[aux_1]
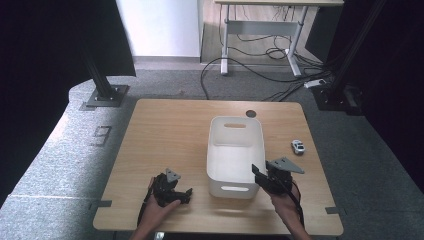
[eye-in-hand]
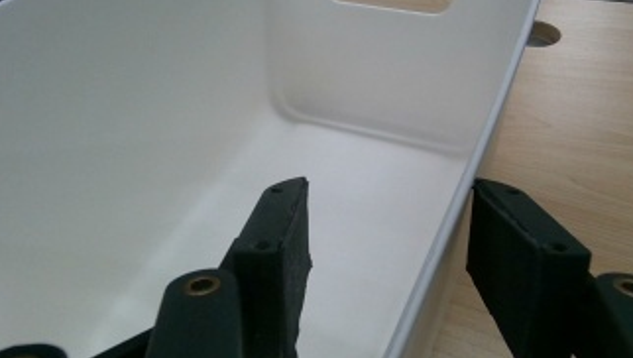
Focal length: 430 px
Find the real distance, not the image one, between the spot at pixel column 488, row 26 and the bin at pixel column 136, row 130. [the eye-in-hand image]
20.6cm
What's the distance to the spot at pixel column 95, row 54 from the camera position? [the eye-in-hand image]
21.9cm
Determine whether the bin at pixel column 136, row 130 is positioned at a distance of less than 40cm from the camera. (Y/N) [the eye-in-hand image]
Y
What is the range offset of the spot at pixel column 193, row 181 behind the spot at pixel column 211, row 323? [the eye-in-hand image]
21.7cm
